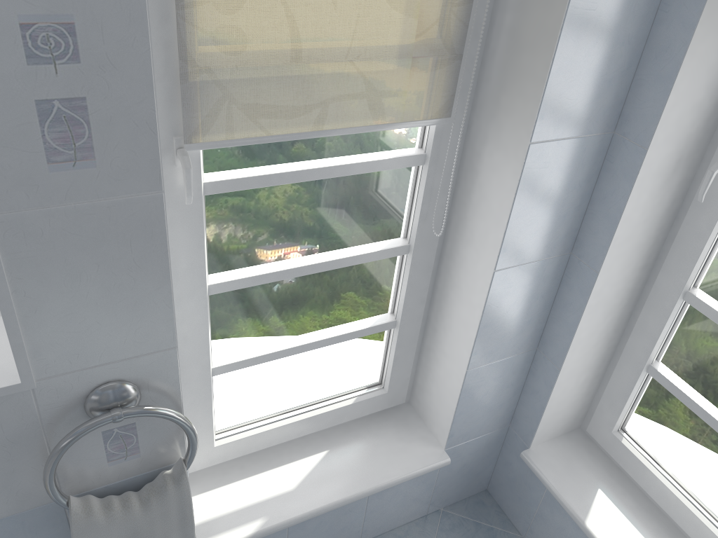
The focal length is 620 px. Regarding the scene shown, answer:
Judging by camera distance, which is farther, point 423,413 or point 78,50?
point 423,413

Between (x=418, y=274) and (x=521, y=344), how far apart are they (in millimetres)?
362

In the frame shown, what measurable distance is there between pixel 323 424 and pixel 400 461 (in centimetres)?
25

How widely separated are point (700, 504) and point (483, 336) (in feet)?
2.41

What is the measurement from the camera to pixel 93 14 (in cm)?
81

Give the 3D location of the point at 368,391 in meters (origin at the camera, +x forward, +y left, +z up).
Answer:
(1.89, -0.03, -0.37)

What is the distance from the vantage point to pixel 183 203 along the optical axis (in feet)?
4.03

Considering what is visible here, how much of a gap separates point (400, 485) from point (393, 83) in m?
1.20

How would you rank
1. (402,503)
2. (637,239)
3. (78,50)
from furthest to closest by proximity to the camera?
1. (402,503)
2. (637,239)
3. (78,50)

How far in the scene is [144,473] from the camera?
52.5 inches

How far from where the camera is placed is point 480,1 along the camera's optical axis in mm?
1288

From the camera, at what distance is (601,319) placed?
1.68 meters

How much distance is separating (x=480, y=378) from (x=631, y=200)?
0.63 metres

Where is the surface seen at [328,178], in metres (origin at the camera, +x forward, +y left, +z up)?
(1.37, 0.07, 0.20)

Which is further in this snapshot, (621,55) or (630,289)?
(630,289)

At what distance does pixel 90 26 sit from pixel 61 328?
50 cm

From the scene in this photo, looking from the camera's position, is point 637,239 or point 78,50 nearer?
point 78,50

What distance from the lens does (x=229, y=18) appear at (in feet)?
3.47

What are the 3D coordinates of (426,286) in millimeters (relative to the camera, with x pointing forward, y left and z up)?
(1715, -187, -49)

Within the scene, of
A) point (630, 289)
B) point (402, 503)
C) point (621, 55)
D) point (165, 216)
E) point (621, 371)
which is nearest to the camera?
point (165, 216)

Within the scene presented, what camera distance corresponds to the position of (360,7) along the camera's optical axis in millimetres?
1155

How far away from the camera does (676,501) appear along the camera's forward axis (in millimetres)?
1705

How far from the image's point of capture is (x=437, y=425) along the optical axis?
6.21 feet
